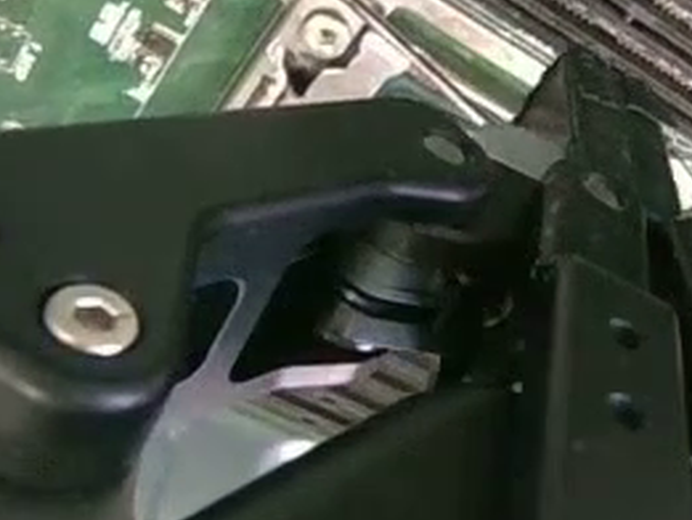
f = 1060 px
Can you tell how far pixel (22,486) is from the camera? I'd estimate 0.074 m.
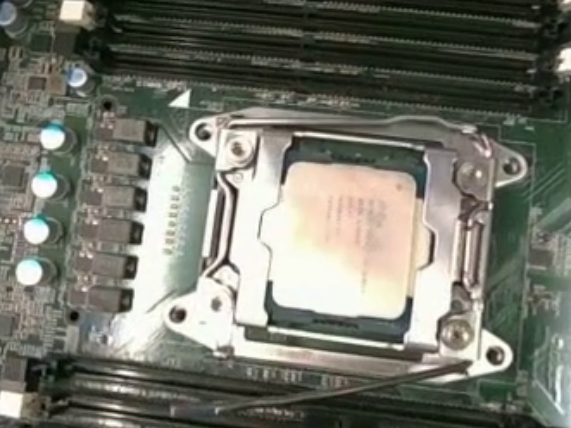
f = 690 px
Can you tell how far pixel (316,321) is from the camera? I'd estimate 0.202 m.
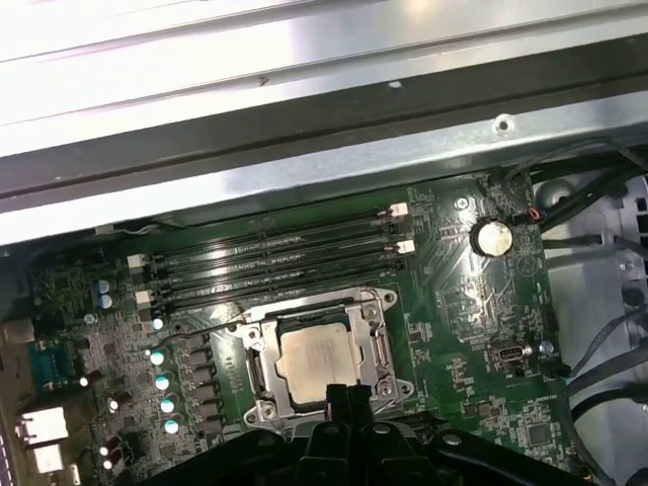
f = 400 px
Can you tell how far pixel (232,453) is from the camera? I'd estimate 0.105 m.
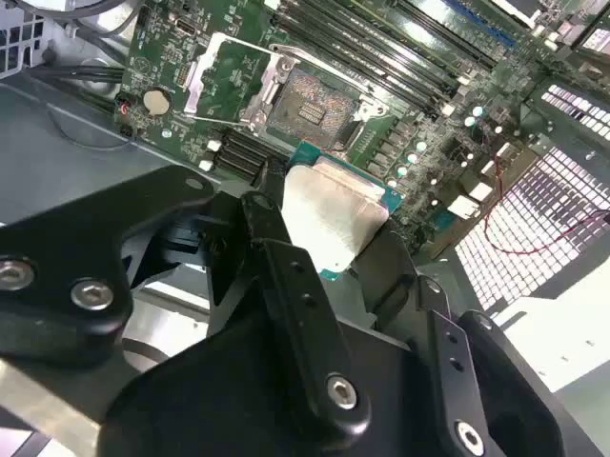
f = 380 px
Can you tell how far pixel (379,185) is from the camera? I'd estimate 0.140 m.
